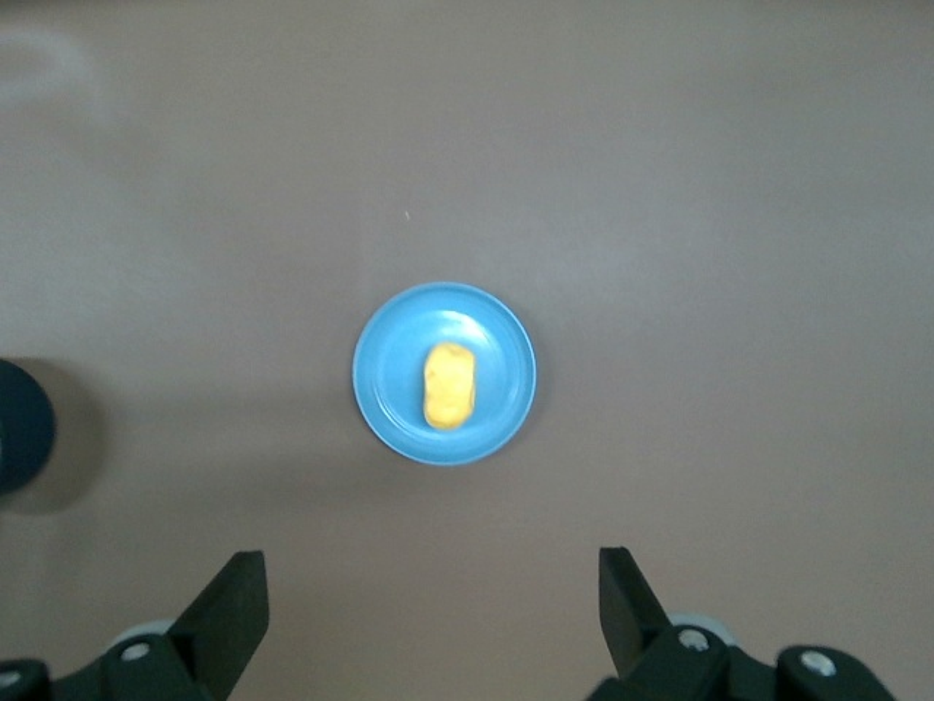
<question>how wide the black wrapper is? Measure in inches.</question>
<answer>Not in the image</answer>
<question>Estimate the potato's real width, not how big it looks in the image. Measure in inches.</question>
<answer>2.1 inches</answer>
<question>Can you tell whether the plate is broader than 5 inches? Write 1 for yes and 0 for no.</question>
<answer>1</answer>
